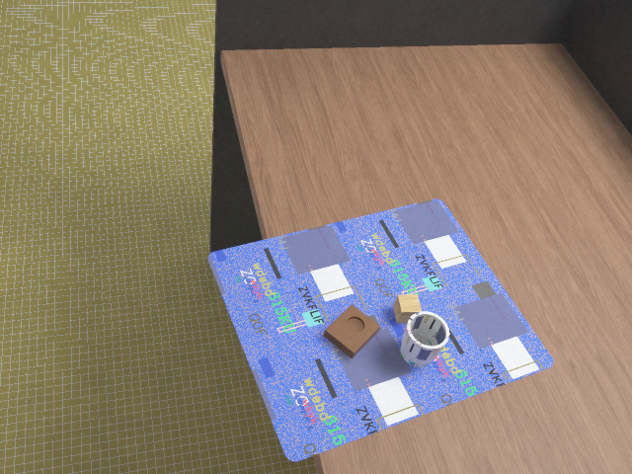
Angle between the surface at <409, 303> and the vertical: 90°
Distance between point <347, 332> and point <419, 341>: 4.3in
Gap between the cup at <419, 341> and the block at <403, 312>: 0.8in
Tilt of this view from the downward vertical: 40°
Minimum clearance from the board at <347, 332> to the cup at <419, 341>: 1.4in
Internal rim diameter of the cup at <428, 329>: 2.0in
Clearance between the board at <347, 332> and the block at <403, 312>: 1.3in
